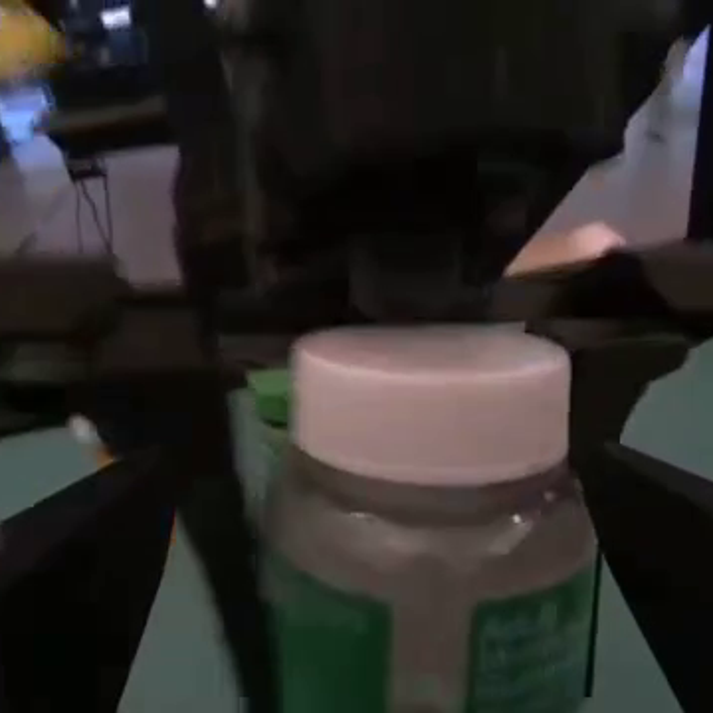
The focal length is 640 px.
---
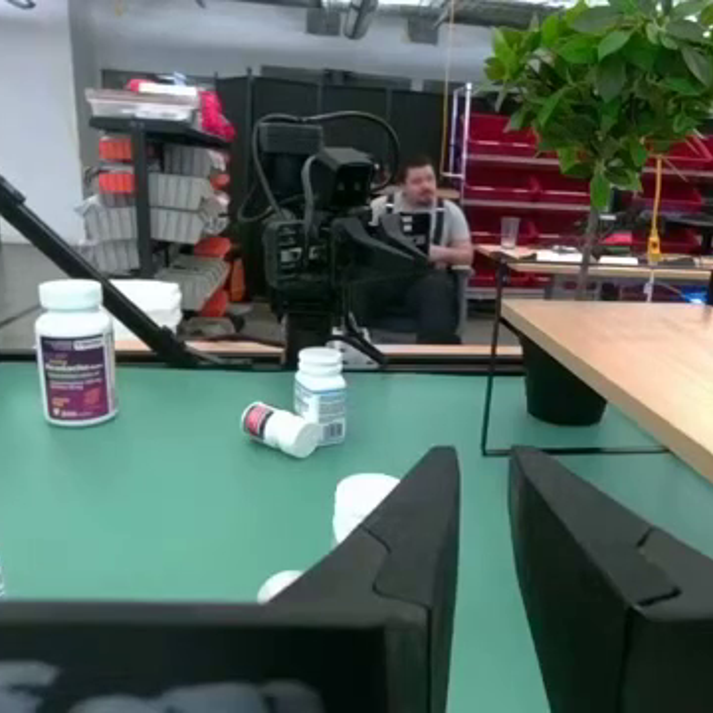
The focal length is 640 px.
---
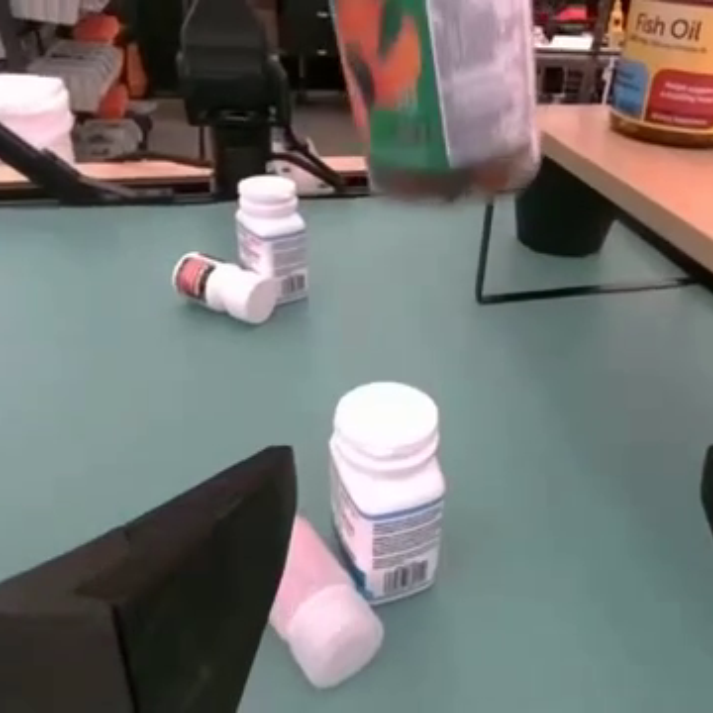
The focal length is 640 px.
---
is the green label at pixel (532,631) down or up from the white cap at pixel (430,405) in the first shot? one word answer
down
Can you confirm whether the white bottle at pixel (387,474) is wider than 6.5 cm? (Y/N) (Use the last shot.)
N
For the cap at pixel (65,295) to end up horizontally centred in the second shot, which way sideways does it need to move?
right
